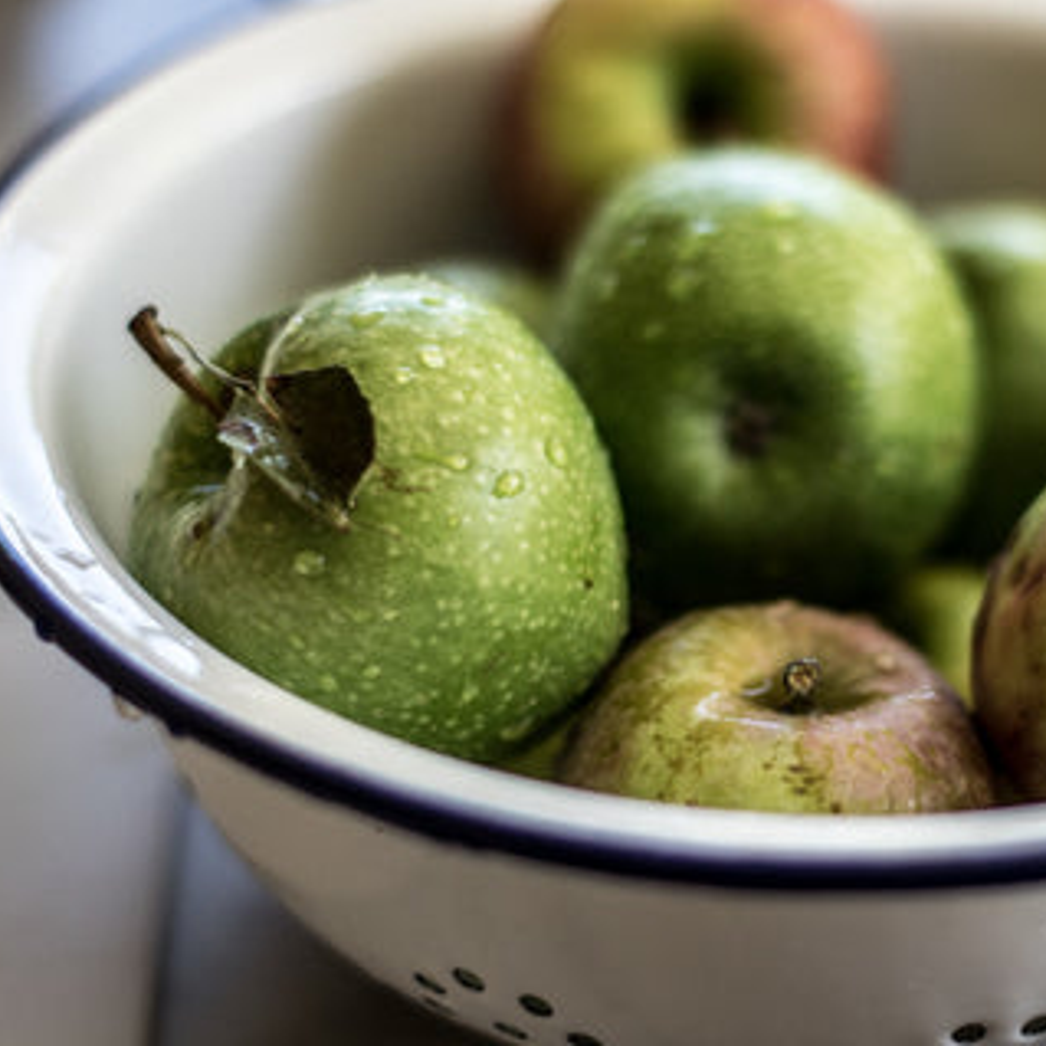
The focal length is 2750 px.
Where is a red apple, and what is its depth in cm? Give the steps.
Position in the image: (778, 719)
Edges: (588, 709), (975, 736)
Apparent size = sqrt((975 - 588)**2 + (736 - 709)**2) = 388 px
Physical size ~ 6.0 cm
Depth = focal length * physical size / apparent size = 2750 * 6.0 / 388 = 42.5 cm
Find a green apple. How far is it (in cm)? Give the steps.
Position in the image: (391, 513)
Edges: (136, 329), (608, 657)
Apparent size = sqrt((608 - 136)**2 + (657 - 329)**2) = 575 px
Physical size ~ 8.6 cm
Depth = focal length * physical size / apparent size = 2750 * 8.6 / 575 = 41.1 cm
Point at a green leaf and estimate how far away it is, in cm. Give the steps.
Position in the image: (306, 437)
Edges: (234, 385), (355, 486)
Apparent size = sqrt((355 - 234)**2 + (486 - 385)**2) = 158 px
Physical size ~ 2.3 cm
Depth = focal length * physical size / apparent size = 2750 * 2.3 / 158 = 40.0 cm
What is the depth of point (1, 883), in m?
0.469
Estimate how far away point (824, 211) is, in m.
0.485
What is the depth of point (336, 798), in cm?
36.1
